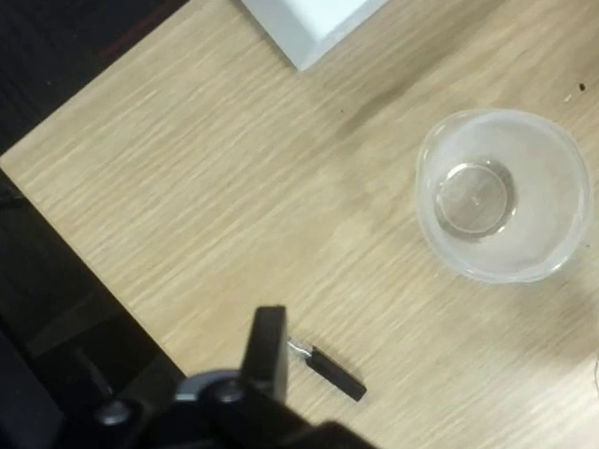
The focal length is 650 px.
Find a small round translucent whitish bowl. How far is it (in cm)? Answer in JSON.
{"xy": [502, 188], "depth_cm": 39.6}
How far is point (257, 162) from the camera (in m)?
0.397
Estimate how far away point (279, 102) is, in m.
0.398
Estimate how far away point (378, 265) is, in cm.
40.5
